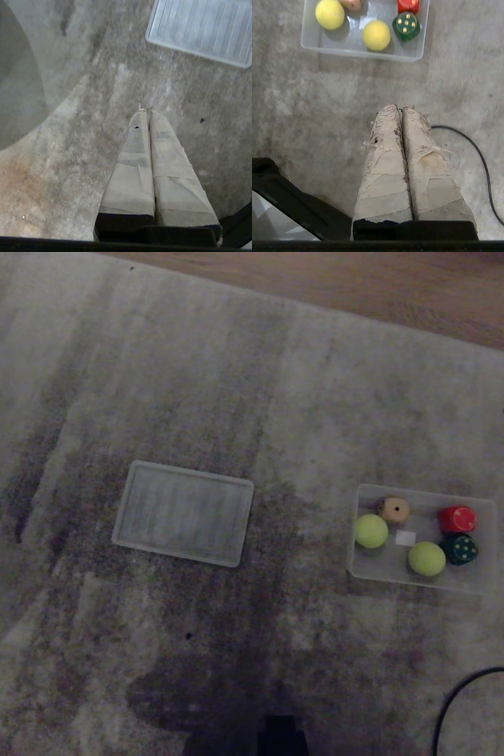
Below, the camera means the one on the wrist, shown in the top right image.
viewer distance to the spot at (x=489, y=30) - 21 in
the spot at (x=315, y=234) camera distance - 14 in
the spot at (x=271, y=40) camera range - 22 in
